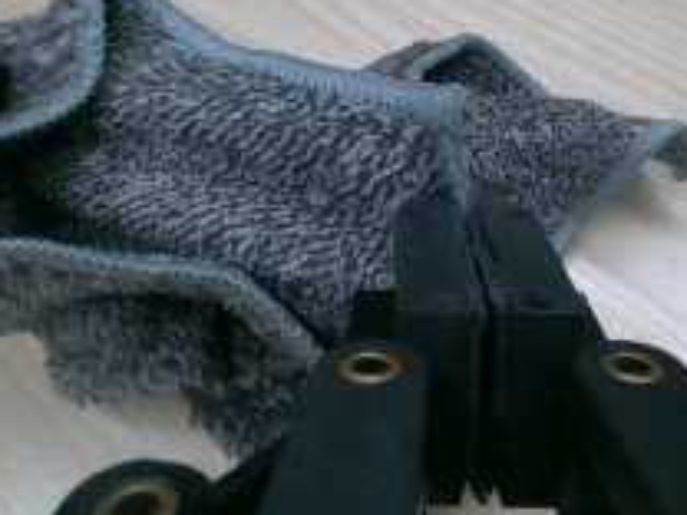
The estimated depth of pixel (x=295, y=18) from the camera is 26.2cm.
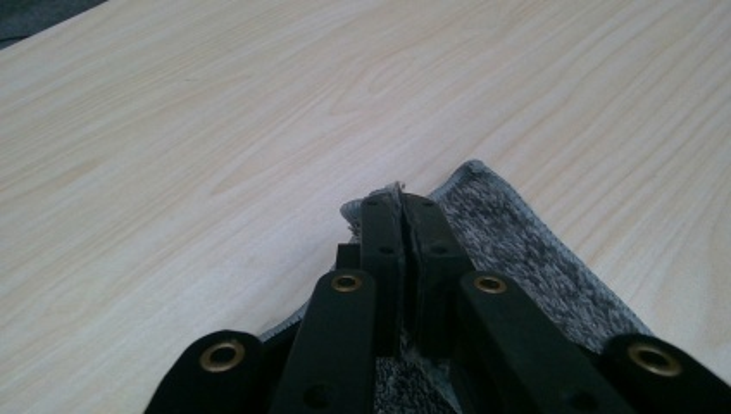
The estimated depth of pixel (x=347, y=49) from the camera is 22.4cm.
